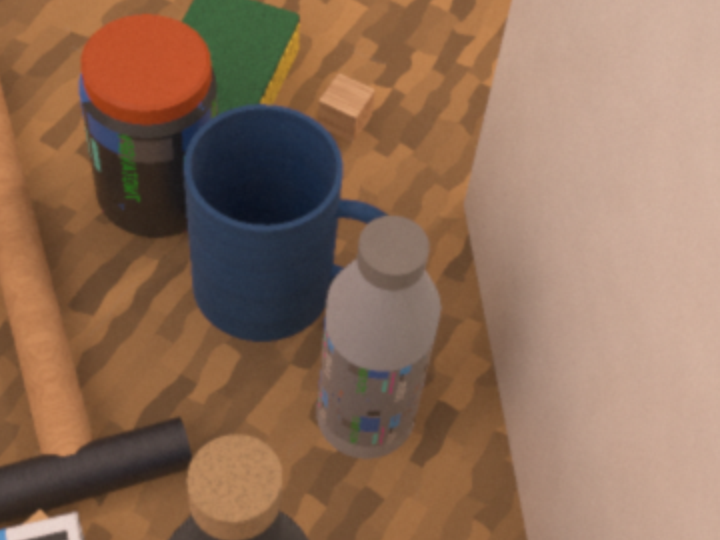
<question>Distance of the cube seen at column 347, row 107 from the lens?</question>
<answer>779 mm</answer>
<question>Need depth of the spot at pixel column 455, row 283 from the camera.</question>
<answer>749 mm</answer>
<question>What's the camera depth reading for the spot at pixel column 129, row 13?</question>
<answer>837 mm</answer>
<question>Please tell me the depth of the spot at pixel column 363, row 23 as seen from the camera.</question>
<answer>848 mm</answer>
<question>Please report the distance between the lens and the spot at pixel column 363, row 421.</question>
<answer>651 mm</answer>
